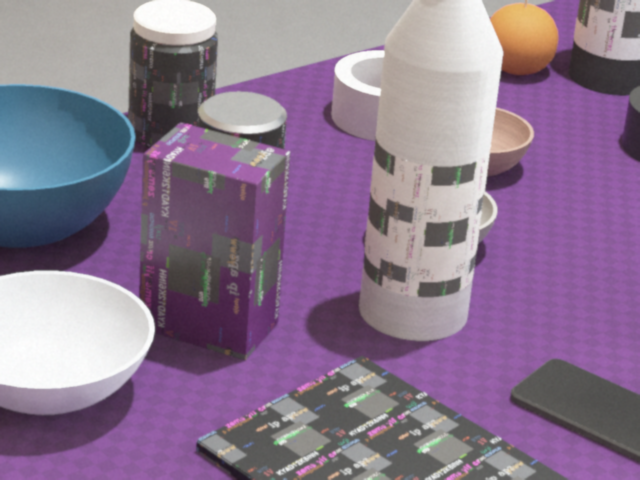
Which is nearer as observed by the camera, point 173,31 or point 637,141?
point 173,31

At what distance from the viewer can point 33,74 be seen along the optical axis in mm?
3869

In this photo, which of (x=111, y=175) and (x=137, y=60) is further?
(x=137, y=60)

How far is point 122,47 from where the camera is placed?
402.2 cm

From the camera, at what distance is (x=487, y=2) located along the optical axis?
440.6 centimetres

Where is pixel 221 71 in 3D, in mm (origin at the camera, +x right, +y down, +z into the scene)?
(-214, -366, 3951)

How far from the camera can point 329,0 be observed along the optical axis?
4.34 m

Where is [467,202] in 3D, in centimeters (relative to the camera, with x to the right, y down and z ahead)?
(11.2, -2.9, 138.5)

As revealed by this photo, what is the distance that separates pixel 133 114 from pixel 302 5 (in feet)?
8.75

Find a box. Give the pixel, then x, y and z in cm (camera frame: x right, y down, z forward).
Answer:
(213,238), at (-7.9, -0.1, 135.3)

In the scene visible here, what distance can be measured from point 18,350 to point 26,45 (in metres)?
2.71

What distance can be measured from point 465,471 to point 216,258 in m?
0.25

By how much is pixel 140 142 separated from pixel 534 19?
0.44 m

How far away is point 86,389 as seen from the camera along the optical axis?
126.7 cm

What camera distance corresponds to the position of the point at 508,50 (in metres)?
1.85

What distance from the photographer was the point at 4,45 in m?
3.99

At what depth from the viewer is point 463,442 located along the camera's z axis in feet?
4.28

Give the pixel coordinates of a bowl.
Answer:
(67, 340)
